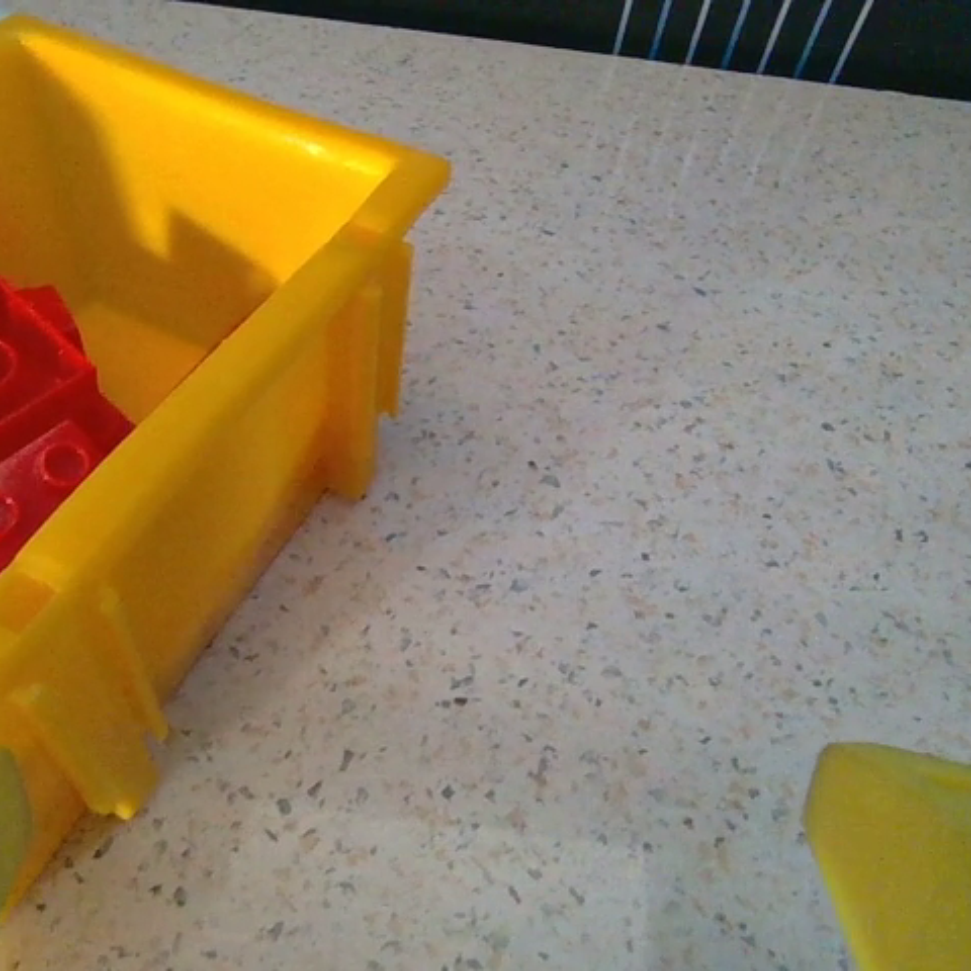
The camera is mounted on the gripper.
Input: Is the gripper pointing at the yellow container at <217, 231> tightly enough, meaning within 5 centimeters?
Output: nope
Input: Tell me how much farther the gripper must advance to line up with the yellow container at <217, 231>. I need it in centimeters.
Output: 12.8 centimeters along the approach axis.
